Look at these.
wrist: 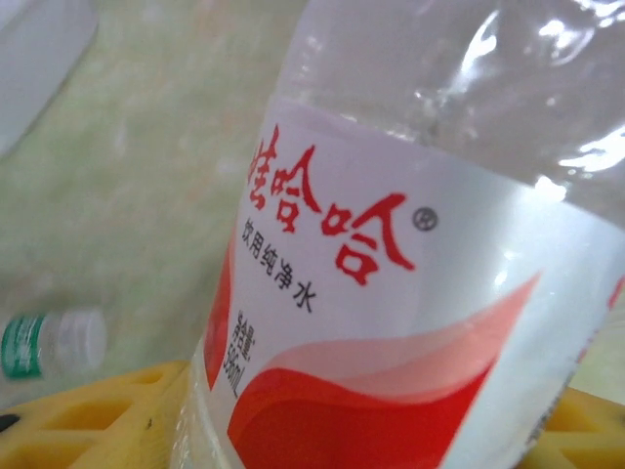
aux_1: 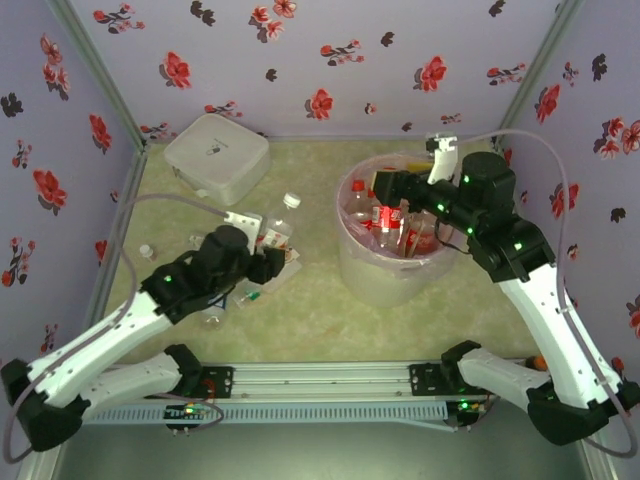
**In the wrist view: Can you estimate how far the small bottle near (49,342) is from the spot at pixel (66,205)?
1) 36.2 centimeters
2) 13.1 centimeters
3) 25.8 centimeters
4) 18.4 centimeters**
2

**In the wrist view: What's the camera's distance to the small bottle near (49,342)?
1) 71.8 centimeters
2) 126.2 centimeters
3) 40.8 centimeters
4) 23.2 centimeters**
4

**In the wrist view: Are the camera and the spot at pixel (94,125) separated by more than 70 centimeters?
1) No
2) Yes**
1

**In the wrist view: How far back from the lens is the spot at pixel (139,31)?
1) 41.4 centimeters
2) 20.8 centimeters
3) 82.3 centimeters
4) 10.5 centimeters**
1

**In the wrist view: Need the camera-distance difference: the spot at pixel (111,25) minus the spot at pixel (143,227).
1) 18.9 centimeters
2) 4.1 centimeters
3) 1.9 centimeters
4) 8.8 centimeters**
4

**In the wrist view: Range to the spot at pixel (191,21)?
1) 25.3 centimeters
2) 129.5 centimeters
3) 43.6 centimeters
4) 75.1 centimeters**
3

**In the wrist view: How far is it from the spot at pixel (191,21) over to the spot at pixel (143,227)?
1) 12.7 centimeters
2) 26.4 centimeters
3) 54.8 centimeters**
2

